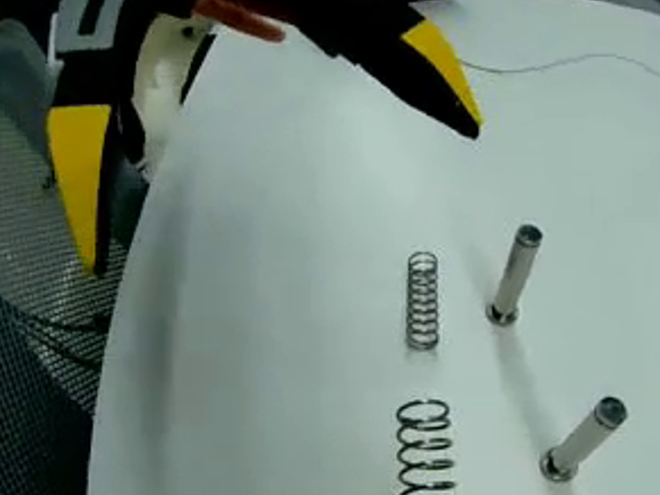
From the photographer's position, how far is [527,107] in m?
0.385

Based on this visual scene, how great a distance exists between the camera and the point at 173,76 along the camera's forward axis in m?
2.359

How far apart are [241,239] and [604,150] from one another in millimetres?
288

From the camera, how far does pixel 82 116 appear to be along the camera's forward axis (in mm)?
129

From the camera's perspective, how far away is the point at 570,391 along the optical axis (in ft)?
0.654

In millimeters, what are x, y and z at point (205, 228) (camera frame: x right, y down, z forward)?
(-78, -13, 292)

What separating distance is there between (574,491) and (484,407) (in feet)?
0.187

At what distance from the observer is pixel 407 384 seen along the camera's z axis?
8.28 inches

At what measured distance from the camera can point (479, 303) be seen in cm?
24.0

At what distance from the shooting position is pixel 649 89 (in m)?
0.432

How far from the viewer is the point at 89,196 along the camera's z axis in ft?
0.401

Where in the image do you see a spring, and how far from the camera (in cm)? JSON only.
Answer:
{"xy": [427, 475], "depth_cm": 18.0}

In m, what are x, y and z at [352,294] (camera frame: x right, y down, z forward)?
(0.012, 0.024, 0.249)

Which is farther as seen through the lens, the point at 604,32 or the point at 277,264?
the point at 604,32

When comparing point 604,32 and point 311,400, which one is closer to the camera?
point 311,400

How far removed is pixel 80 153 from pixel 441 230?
20.9cm

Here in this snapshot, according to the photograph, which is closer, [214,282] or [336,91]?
[214,282]

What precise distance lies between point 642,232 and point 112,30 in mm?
318
